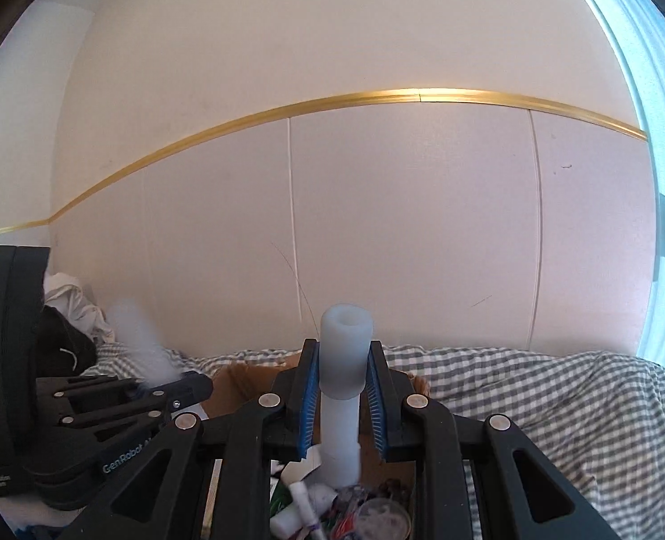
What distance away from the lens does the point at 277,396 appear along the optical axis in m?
0.080

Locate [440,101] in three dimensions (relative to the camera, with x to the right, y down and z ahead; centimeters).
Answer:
(16.0, -25.6, 33.7)

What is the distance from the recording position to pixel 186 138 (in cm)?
46.0

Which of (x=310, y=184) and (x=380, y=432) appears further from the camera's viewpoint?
(x=310, y=184)

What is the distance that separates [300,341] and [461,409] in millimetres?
291

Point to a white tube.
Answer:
(138, 339)

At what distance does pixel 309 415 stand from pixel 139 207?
667mm

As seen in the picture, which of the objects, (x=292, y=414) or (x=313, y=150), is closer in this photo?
(x=292, y=414)

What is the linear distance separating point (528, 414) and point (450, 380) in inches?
5.04

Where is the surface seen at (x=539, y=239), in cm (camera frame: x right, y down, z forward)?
(31.8, -4.9, 33.7)

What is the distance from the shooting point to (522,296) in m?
0.361

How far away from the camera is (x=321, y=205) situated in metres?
0.418

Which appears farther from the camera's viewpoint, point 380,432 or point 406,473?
point 406,473

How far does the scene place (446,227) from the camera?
14.80 inches

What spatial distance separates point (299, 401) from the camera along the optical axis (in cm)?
7.7

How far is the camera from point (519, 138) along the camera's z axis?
0.315 metres

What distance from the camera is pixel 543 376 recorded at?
0.933 feet

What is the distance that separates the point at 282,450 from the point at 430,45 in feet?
1.693
